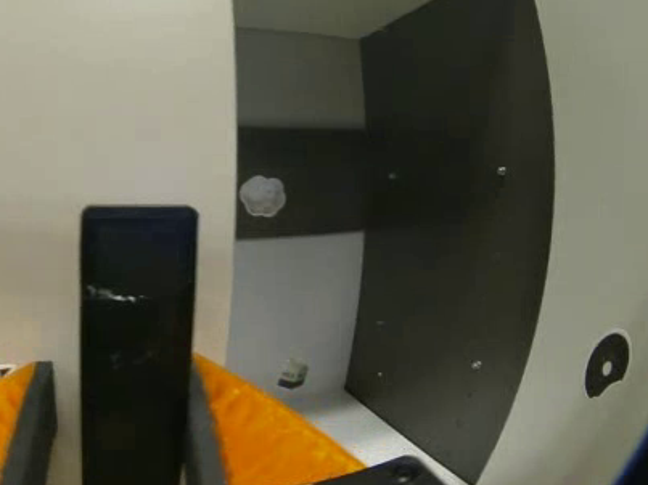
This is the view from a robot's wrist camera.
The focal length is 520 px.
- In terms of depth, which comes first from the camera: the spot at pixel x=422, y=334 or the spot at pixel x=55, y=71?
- the spot at pixel x=55, y=71
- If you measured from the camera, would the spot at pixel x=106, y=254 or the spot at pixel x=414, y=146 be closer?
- the spot at pixel x=106, y=254
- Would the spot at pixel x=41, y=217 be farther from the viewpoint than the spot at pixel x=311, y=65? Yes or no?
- no
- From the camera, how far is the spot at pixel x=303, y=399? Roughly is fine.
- 0.60 m
